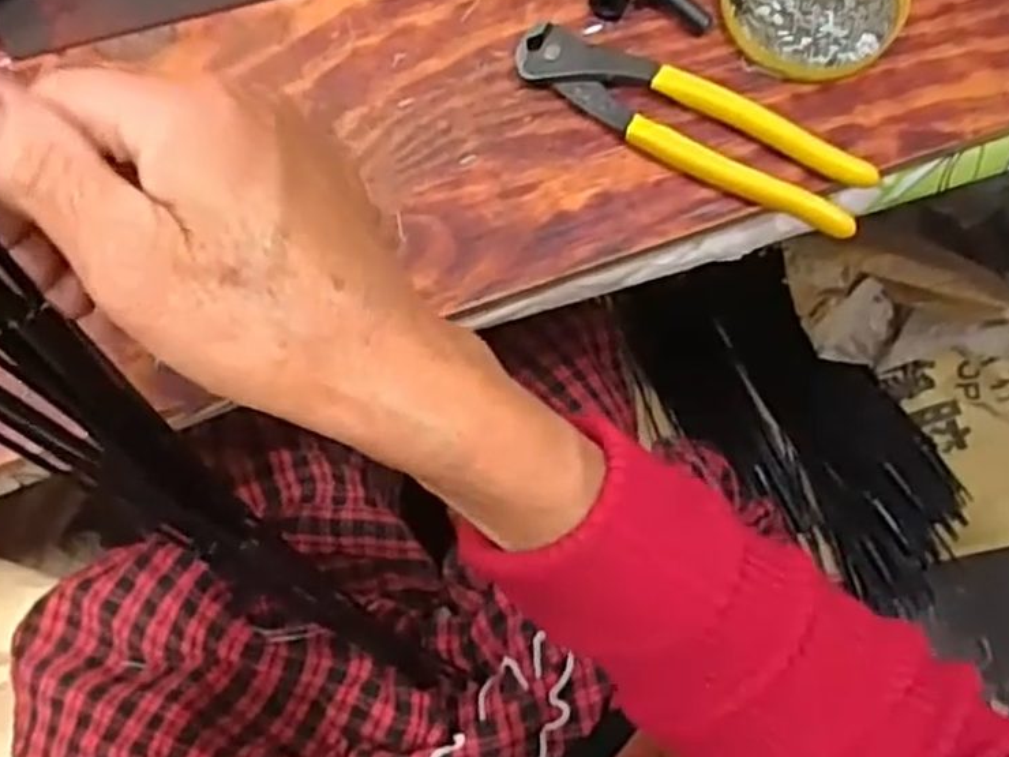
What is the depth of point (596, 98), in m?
0.417
